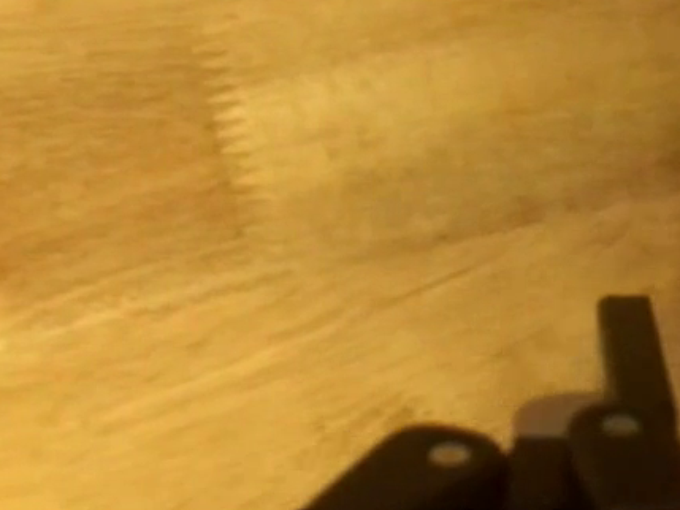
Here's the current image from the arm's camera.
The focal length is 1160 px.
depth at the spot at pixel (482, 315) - 23 centimeters
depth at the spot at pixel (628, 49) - 22 centimeters
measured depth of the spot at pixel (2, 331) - 24 centimeters
